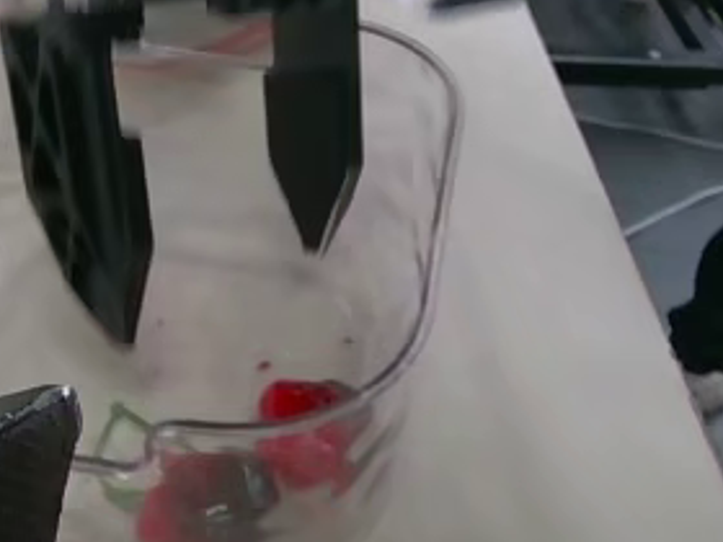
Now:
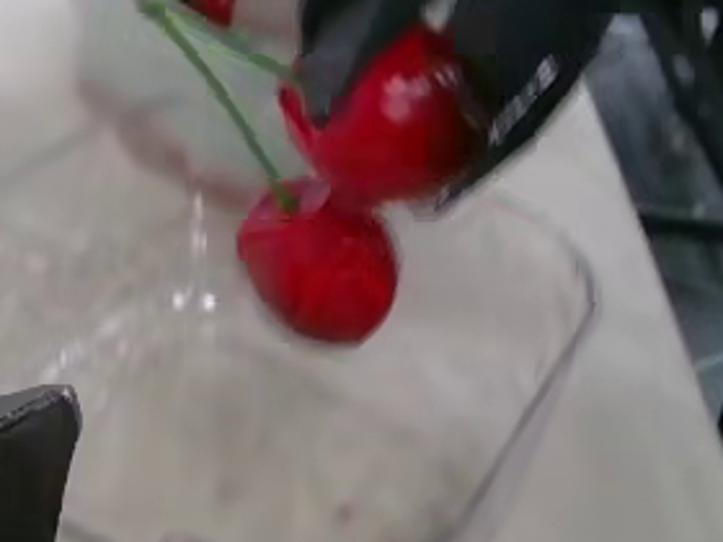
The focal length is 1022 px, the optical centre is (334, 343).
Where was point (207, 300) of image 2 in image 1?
hidden
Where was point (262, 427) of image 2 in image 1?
[174, 284]
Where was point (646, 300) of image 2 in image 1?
[561, 124]
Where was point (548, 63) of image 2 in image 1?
moved
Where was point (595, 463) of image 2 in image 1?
[510, 284]
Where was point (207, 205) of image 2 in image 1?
hidden
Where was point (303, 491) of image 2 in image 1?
[217, 340]
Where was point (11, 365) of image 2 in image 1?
out of view
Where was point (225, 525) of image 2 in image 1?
[141, 379]
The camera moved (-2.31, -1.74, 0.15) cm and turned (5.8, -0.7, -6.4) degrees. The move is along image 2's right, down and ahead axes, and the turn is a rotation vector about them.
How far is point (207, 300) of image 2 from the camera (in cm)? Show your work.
Match in image 1: hidden, so can't triangulate
Estimated depth: about 35.5 cm
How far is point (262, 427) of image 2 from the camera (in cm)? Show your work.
Match in image 1: (174, 284)
Lens distortion: small
Without the rotation = (174, 284) rotated by (-5.8, 0.7, 6.4) degrees = (189, 371)
Shift in x = 189 - 262 = -73 px
Pixels from centre = 189 - 334 = -145 px
Depth = (focal length * move right - pixels from centre * move ahead) / shift = (1022 * (-2.31) - (-145) * 0.15) / (-73) = (-2360.82 - (-21.75)) / (-73) = -2339.07 / (-73) = 32.0 cm
